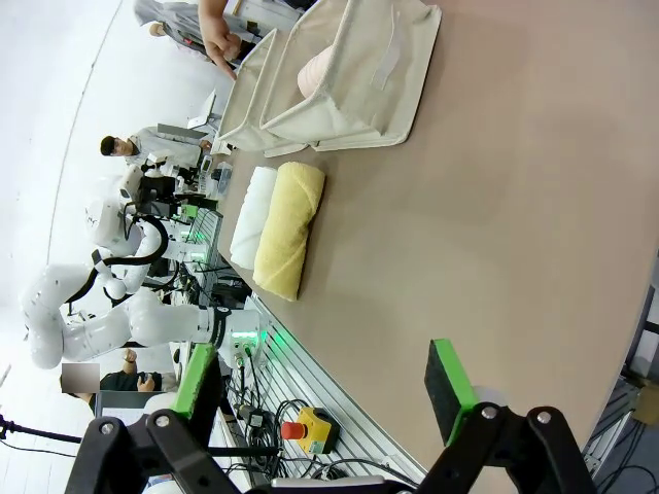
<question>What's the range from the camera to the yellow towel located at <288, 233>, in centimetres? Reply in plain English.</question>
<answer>Its depth is about 59 cm.</answer>
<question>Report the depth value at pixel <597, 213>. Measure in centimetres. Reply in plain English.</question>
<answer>That's 23 cm.</answer>
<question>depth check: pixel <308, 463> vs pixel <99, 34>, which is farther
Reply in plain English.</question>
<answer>It's pixel <99, 34>.</answer>
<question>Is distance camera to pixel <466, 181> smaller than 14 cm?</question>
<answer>No.</answer>
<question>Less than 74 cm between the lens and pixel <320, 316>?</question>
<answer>Yes.</answer>
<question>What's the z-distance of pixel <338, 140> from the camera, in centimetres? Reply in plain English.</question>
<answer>Approximately 56 cm.</answer>
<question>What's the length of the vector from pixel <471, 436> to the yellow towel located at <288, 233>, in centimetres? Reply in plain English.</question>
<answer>The distance is about 51 cm.</answer>
